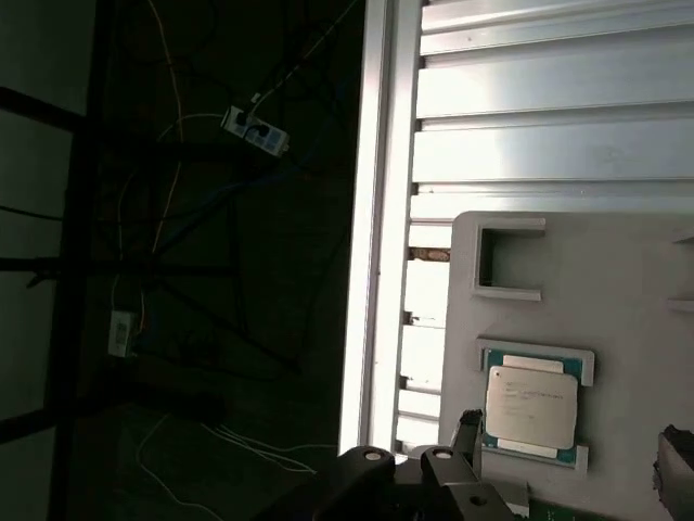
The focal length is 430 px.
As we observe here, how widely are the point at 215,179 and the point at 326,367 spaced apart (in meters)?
0.654

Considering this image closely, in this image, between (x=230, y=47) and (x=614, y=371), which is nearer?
(x=614, y=371)

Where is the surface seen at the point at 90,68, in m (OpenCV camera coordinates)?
(-0.856, -0.673, 1.431)

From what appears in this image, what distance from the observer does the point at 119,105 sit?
1.453 meters

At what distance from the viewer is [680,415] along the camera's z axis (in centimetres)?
19.5

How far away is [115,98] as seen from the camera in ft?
4.795

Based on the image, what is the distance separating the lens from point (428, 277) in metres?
0.253

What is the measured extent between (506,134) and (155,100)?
1459mm

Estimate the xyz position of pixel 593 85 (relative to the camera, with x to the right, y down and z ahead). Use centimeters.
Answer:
(13.0, -9.6, 22.2)

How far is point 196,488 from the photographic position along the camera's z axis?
1259mm

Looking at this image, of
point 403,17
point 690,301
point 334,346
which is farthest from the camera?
point 334,346

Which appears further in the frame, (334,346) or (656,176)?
(334,346)

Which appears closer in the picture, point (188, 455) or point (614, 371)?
point (614, 371)

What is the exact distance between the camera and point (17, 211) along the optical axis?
1.272 metres

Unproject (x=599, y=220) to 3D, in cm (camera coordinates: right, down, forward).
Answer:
(12.9, -2.4, 21.7)

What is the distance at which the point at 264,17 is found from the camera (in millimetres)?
1299

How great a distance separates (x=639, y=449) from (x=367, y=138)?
221mm

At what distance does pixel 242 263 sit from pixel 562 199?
1100mm

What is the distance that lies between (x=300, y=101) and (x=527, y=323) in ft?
3.783

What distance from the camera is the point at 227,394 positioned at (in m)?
1.226

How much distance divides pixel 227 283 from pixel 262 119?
19.45 inches

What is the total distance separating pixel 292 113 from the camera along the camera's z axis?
1.236 meters

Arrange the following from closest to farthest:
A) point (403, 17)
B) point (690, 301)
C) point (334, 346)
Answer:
point (690, 301) < point (403, 17) < point (334, 346)
